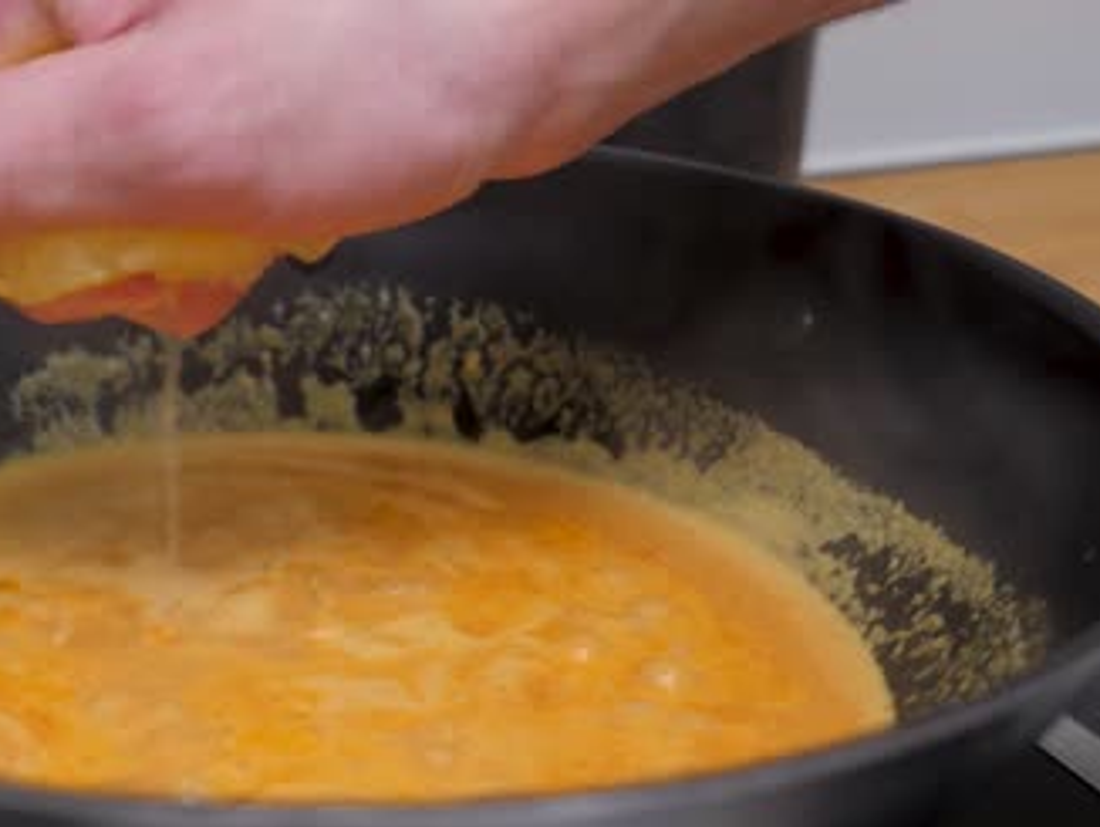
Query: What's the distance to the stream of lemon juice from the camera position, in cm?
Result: 55.1
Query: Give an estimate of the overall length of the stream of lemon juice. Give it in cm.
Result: 4.7
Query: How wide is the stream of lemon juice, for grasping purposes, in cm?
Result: 0.3
